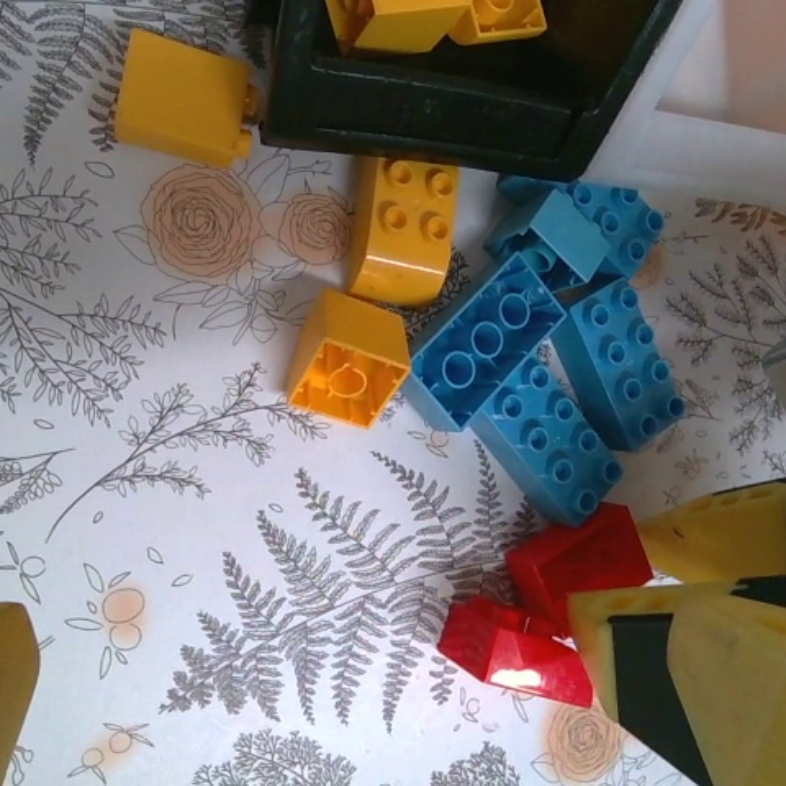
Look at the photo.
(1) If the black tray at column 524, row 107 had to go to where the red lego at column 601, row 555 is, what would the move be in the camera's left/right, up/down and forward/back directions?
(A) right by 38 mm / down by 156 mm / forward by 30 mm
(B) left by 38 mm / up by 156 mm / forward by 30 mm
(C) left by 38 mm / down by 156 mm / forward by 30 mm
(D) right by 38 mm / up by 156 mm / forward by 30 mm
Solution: (A)
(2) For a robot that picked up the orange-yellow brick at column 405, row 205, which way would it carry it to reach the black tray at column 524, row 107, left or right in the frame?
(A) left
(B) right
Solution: (B)
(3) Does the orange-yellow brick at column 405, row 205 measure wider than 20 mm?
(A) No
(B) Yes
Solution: (B)
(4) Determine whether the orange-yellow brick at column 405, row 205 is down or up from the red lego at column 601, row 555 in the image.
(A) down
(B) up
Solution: (B)
